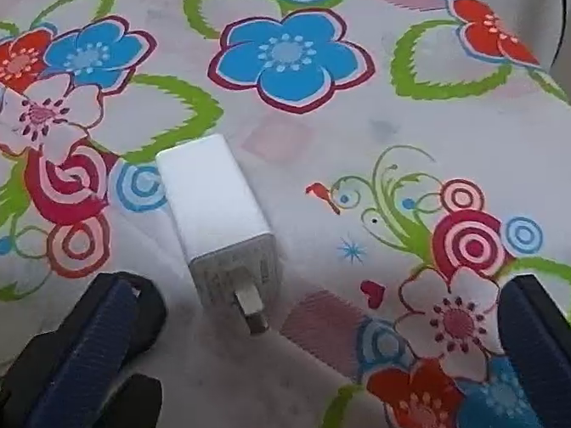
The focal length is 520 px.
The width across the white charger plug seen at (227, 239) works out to 2.5cm.
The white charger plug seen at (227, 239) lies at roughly 14.1cm from the camera.
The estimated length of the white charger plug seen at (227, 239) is 6.4cm.
